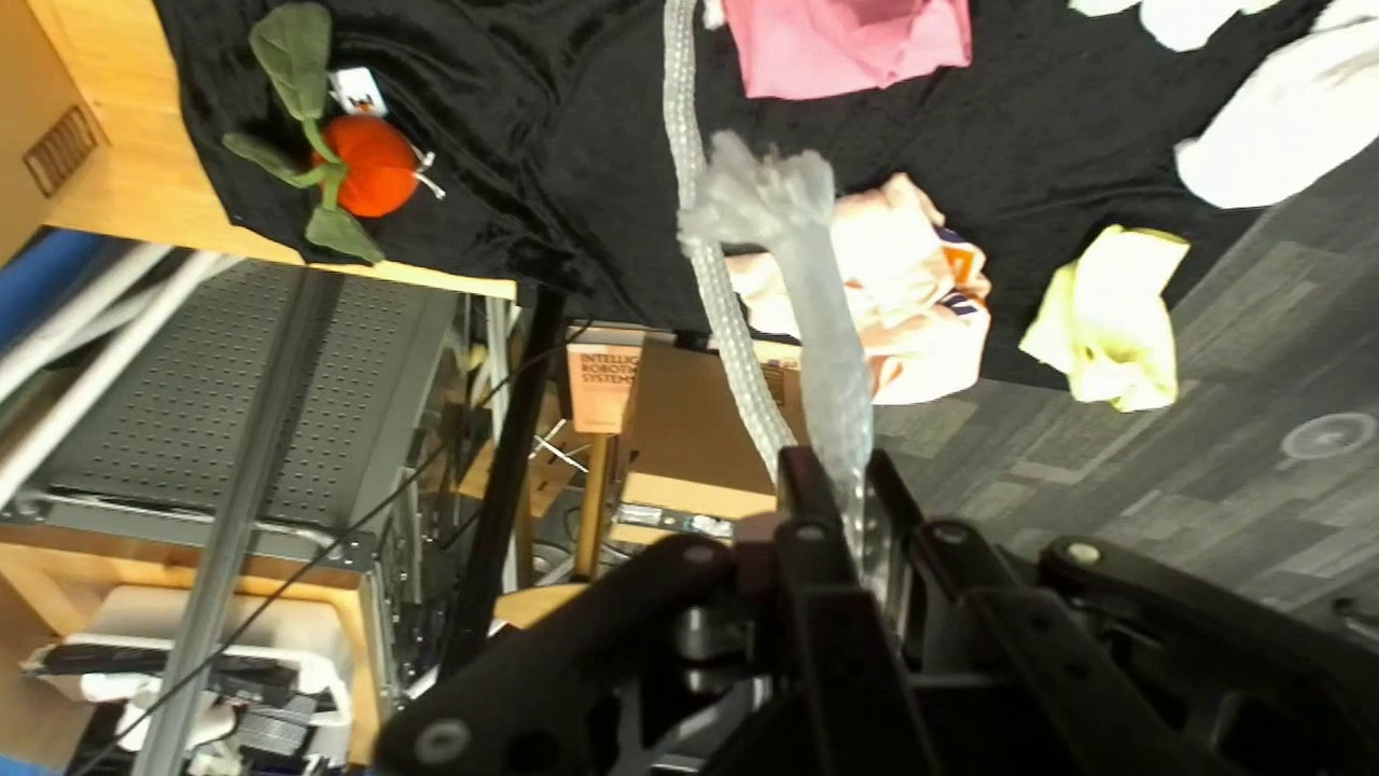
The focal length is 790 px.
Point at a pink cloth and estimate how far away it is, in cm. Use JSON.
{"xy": [868, 41], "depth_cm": 46.8}
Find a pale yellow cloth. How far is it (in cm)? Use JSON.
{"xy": [1099, 335], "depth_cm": 71.3}
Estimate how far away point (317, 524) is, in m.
1.24
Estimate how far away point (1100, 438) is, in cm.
222.9
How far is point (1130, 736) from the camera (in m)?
0.07
